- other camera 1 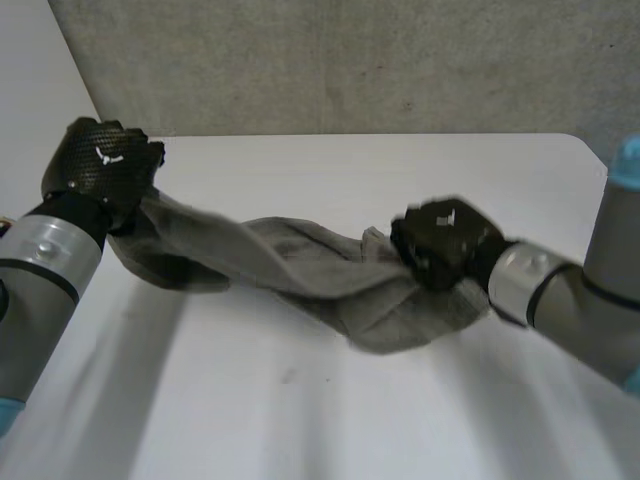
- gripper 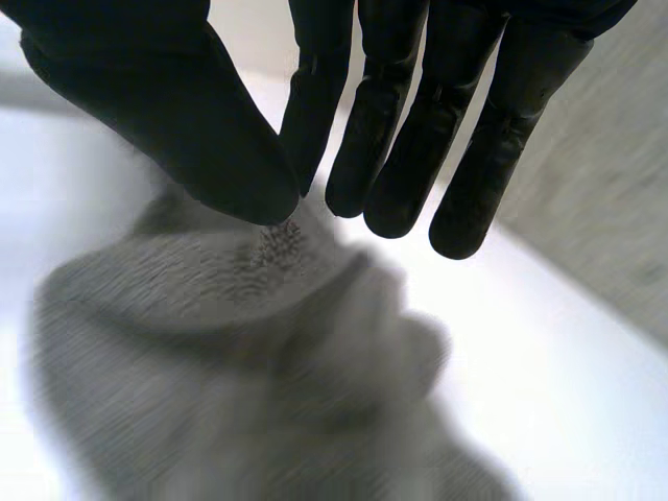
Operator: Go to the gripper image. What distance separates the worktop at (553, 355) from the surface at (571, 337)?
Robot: Approximately 0.064 m.
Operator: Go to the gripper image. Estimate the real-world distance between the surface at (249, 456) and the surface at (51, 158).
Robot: Approximately 0.323 m.
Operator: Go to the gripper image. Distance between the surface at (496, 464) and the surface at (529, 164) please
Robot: Approximately 0.504 m.
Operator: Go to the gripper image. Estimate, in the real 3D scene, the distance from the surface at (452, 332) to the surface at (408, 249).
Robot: Approximately 0.119 m.
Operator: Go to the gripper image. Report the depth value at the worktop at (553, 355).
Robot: Approximately 0.402 m.
